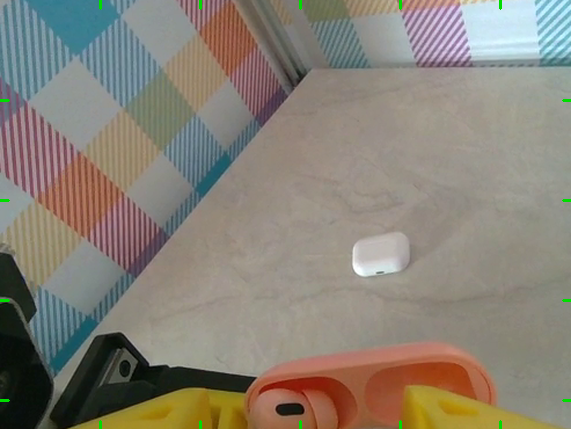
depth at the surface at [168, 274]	0.637 m
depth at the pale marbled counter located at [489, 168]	0.486 m
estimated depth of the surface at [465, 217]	0.460 m
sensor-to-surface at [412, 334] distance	0.405 m
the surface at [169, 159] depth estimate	0.734 m
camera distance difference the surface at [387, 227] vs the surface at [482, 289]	0.100 m
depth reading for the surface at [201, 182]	0.785 m
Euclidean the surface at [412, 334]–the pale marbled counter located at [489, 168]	0.206 m
